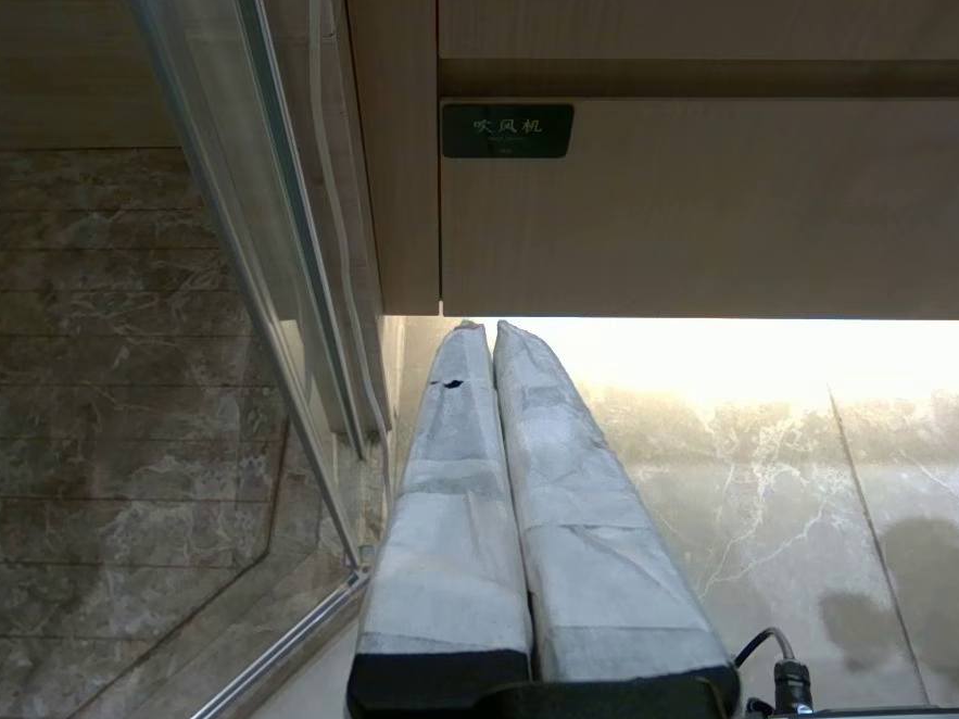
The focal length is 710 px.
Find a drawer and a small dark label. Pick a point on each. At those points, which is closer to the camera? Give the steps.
Drawer: pixel (718, 206), depth: about 57.5 cm
Small dark label: pixel (510, 130), depth: about 51.3 cm
Comparison: 51.3 < 57.5
Closer to the camera: small dark label
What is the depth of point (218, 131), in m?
0.261
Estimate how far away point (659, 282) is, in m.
0.652
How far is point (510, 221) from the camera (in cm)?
59.1
